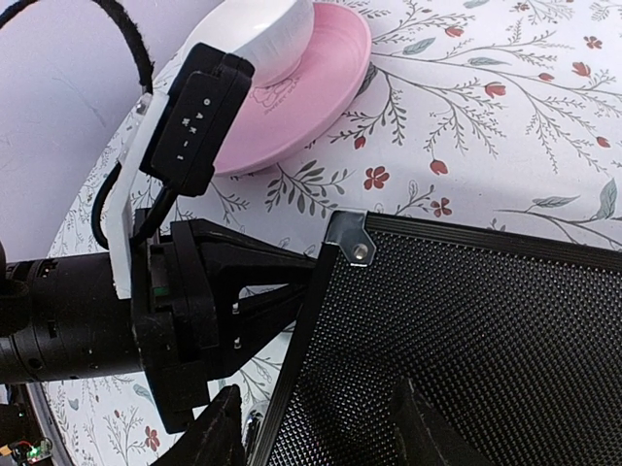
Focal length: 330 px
Please report the distance between the lens and the point at (413, 409). Answer in mm. No need to be exact. Number only.
74
Tell me the distance between the camera and the point at (596, 179). Answer in mm. No need to be exact. Number only.
136
Estimate the distance that separates the point at (596, 179) and the point at (215, 58). Answer in mm. No need to be exact. Number only.
196
